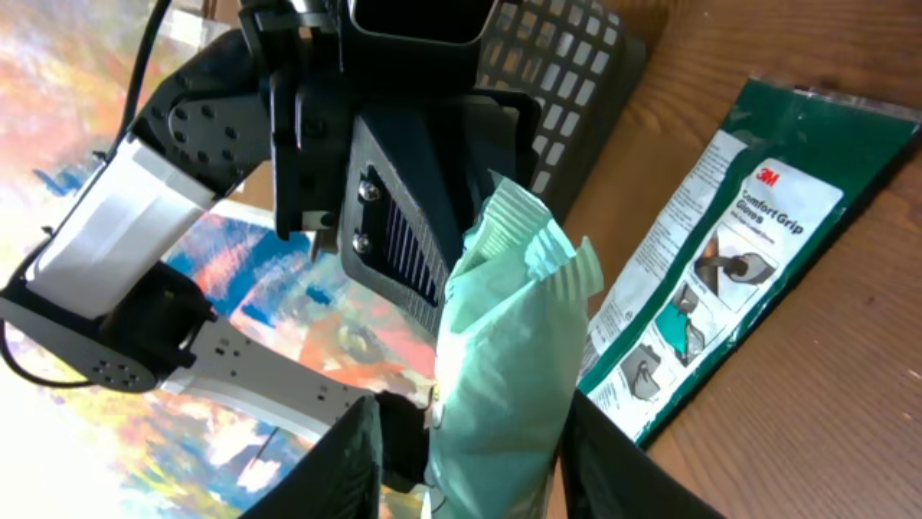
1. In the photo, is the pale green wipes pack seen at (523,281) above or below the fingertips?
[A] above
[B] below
A
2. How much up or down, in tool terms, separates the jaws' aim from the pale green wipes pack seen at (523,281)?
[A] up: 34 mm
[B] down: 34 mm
A
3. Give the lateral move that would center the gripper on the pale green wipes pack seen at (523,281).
Right: 12 mm.
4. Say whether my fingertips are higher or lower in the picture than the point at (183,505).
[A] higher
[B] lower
A
